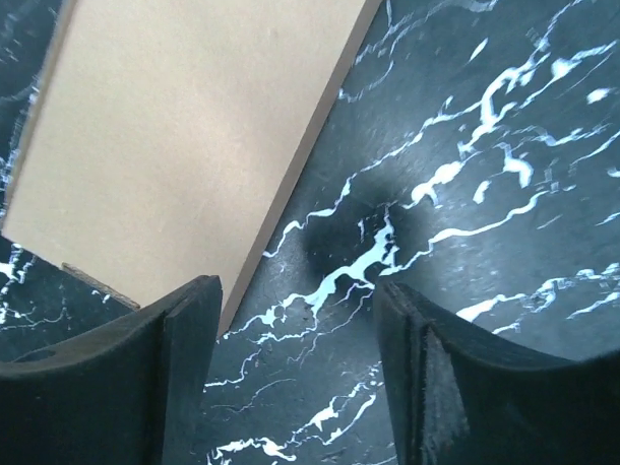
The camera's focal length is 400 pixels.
| nearer the camera, point (x=3, y=146) or the box near (x=193, y=124) | the box near (x=193, y=124) |
| range delta point (x=489, y=12) minus point (x=540, y=374) | 14 cm |
| point (x=508, y=261) depth from viewpoint | 20 cm |
| point (x=552, y=117) z-depth | 19 cm |
| lens-to-point (x=581, y=285) distance | 20 cm |
| 3D distance between point (x=540, y=374) and the box near (x=193, y=124) | 18 cm |
| point (x=581, y=285) / point (x=508, y=261) distance | 4 cm |
